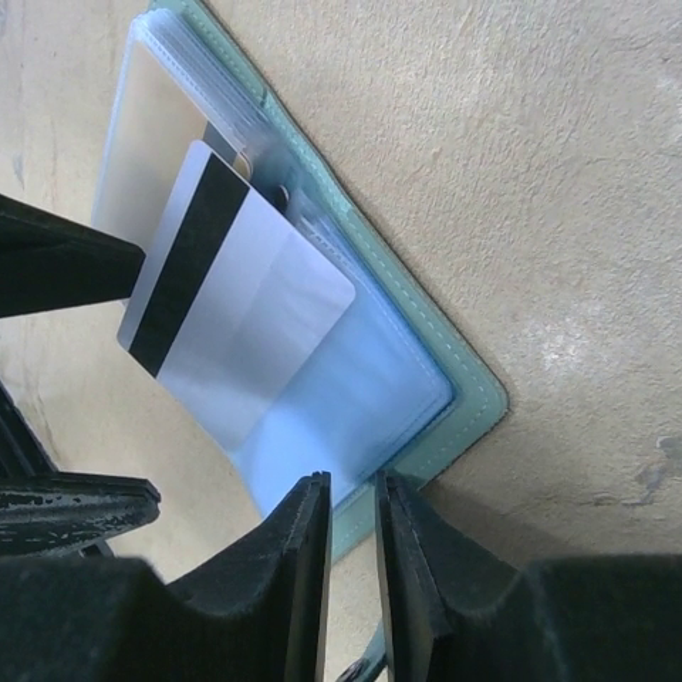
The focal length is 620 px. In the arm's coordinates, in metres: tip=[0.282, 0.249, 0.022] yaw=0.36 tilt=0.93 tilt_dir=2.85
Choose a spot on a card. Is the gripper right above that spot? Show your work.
Card: at (240, 297)
Where the gripper would land: (399, 479)
Gap right in the image ≈ -0.042 m
Gap up in the image ≈ 0.044 m
Image right, in the arm's axes = (cos(yaw), sin(yaw)) = (cos(0.36), sin(0.36)) = (0.936, 0.352)
Image up, in the arm's axes = (-sin(yaw), cos(yaw)) = (-0.352, 0.936)
Move = gap right × image right + gap up × image up = -0.042 × (0.936, 0.352) + 0.044 × (-0.352, 0.936) = (-0.055, 0.026) m
Goal = tip + move = (0.282, 0.249) + (-0.055, 0.026) = (0.227, 0.275) m
Distance to move = √((-0.055)² + 0.026²) = 0.061 m
Lined up (within 0.02 m)? 0.061 ≥ 0.02, so no
